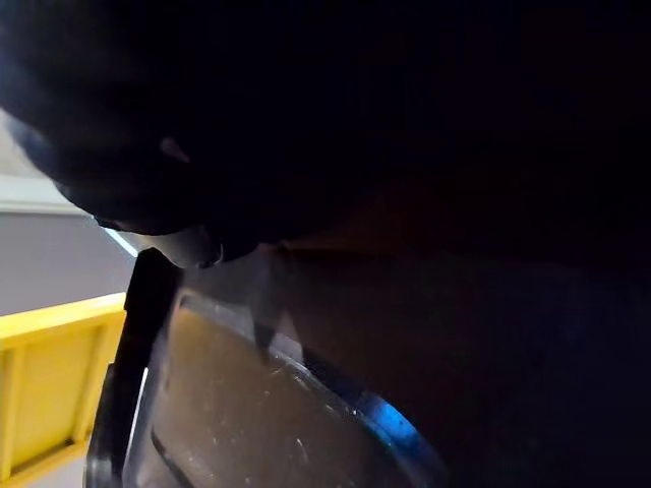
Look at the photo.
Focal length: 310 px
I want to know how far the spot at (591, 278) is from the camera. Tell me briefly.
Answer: Somewhere near 53mm.
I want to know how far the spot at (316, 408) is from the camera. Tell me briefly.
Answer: Somewhere near 86mm.
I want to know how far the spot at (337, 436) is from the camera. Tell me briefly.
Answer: Somewhere near 109mm.
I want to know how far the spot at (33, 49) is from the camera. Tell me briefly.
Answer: Somewhere near 36mm.
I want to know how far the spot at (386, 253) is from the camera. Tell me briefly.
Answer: Somewhere near 79mm.
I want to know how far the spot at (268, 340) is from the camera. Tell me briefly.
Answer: Somewhere near 91mm.
